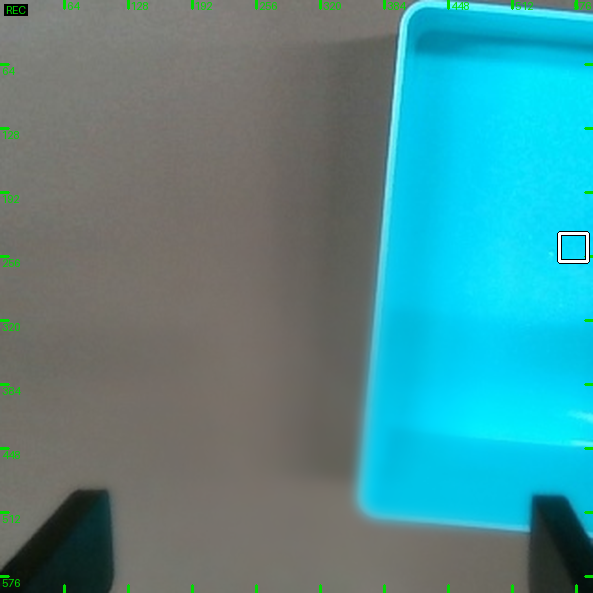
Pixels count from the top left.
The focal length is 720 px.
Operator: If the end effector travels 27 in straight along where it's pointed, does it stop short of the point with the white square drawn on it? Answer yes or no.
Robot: No
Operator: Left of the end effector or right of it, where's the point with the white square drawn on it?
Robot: Right
